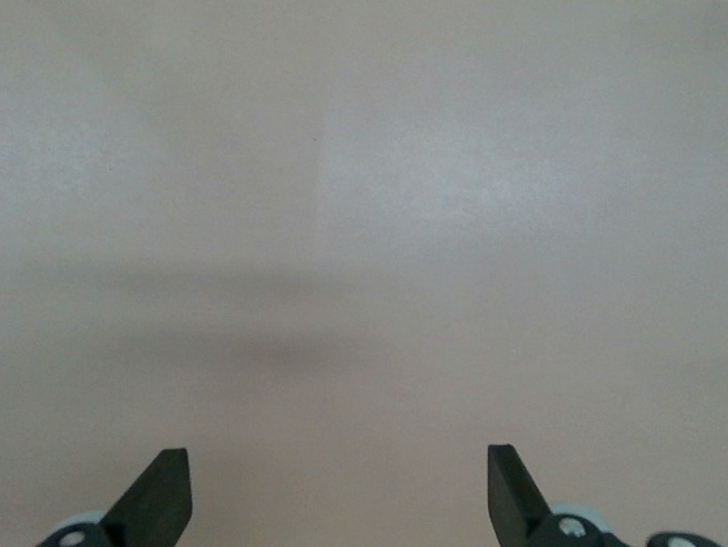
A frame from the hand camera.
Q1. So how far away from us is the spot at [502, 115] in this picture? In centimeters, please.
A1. That's 58.4 centimeters.

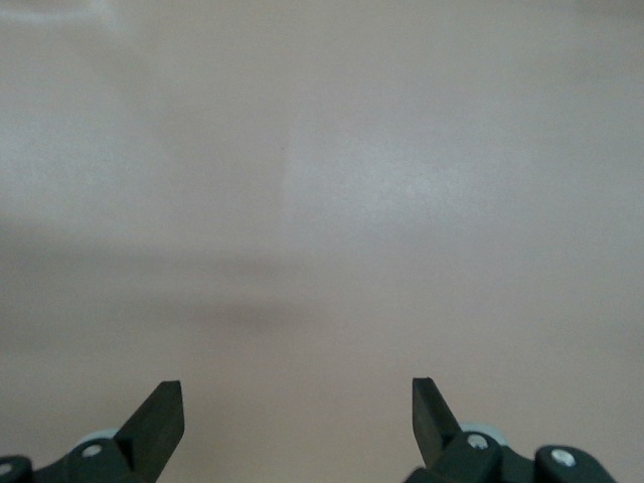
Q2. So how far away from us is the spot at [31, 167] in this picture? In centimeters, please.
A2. That's 62.0 centimeters.

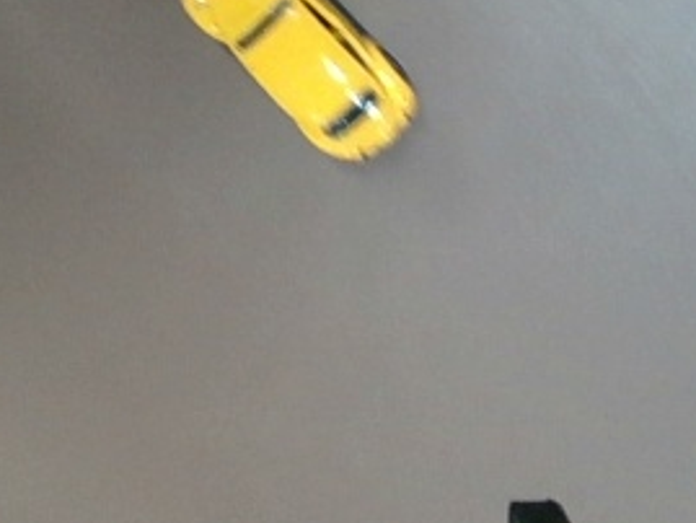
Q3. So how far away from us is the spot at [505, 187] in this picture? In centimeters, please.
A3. That's 41.9 centimeters.

